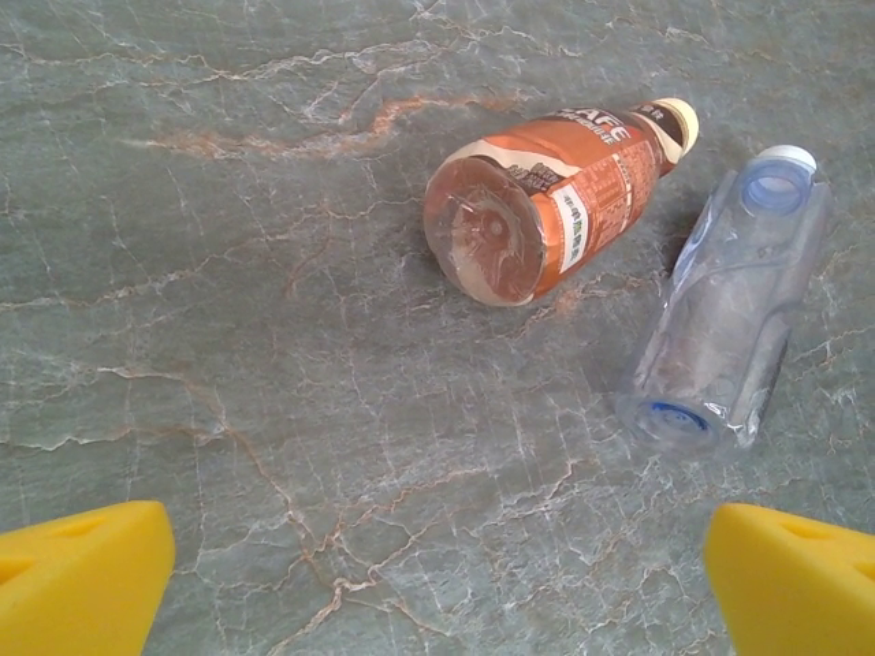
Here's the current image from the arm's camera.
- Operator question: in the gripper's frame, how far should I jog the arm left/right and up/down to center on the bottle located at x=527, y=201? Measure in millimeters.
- Right by 27 mm, then up by 35 mm
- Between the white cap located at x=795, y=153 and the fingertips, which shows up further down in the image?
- The fingertips
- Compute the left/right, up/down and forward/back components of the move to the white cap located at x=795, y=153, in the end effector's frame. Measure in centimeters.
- Right by 18.4 cm, then up by 3.4 cm, then forward by 22.2 cm
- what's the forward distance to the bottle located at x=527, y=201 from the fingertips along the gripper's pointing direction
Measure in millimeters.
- 99 mm
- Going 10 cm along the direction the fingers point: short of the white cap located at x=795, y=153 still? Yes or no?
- Yes
